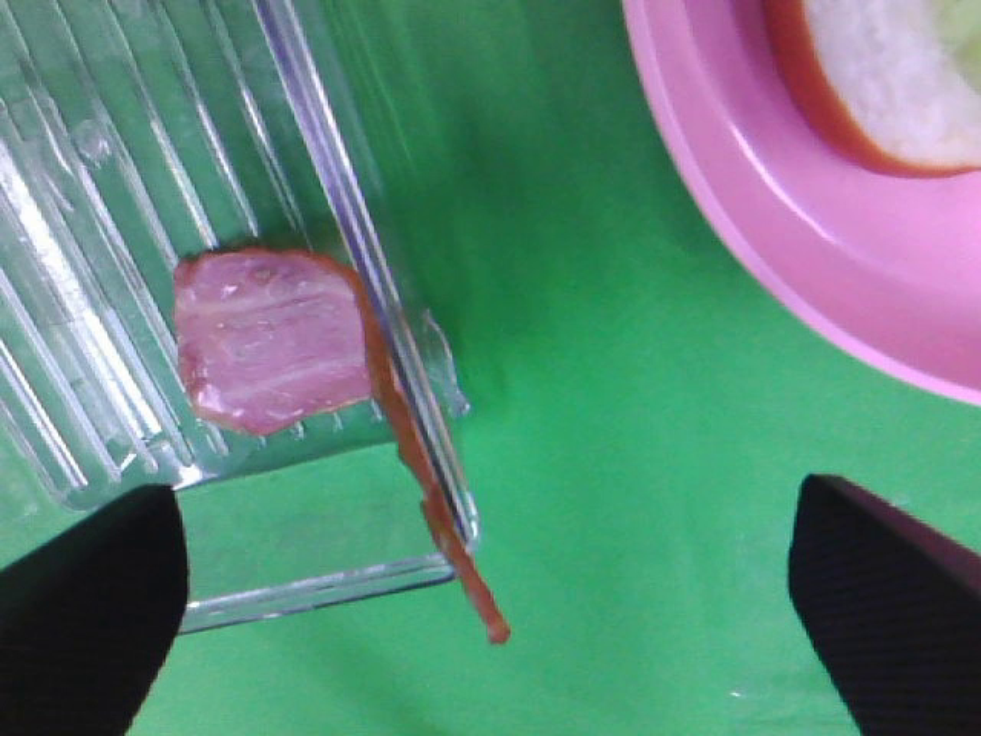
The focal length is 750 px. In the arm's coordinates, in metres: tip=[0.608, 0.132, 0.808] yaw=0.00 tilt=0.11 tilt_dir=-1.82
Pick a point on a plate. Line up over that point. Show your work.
Plate: at (866, 253)
Spot straight below the gripper: (491, 318)
Error right in the picture ≈ 0.082 m
Error up in the picture ≈ 0.024 m
Picture right, in the arm's axes = (cos(yaw), sin(yaw)) = (cos(0.00), sin(0.00)) = (1.000, 0.000)
Picture up, in the arm's axes = (-sin(yaw), cos(yaw)) = (0.000, 1.000)
Move = error right · picture right + error up · picture up = 0.082 · (1.000, 0.000) + 0.024 · (0.000, 1.000) = (0.082, 0.024) m
New position = tip + move = (0.608, 0.132) + (0.082, 0.024) = (0.690, 0.156) m
Length of the move = √(0.082² + 0.024²) = 0.085 m
Lined up before the move (within 0.02 m)? 0.085 ≥ 0.02, so no
